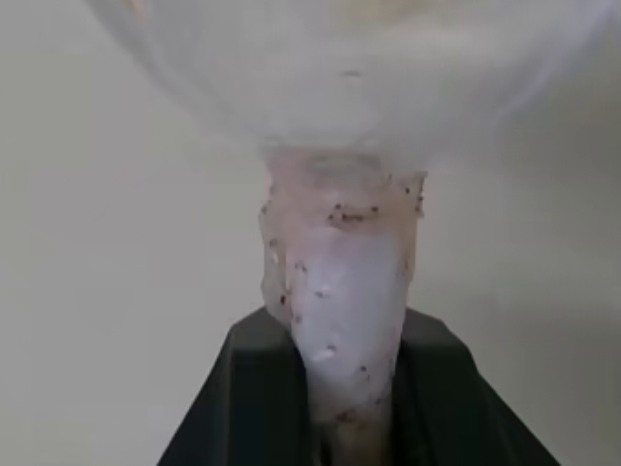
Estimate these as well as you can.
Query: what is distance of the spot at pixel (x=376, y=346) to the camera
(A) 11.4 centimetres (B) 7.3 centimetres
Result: B
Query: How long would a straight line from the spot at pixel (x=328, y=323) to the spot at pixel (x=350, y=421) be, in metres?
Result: 0.010 metres
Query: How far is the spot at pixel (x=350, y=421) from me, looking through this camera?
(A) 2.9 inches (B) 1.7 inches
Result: A
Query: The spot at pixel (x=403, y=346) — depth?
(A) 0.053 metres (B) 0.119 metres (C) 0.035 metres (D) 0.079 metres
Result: D
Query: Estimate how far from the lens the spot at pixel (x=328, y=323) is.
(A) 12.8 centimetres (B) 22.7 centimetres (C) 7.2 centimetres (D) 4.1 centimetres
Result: C
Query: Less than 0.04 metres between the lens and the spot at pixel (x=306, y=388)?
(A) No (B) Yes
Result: A
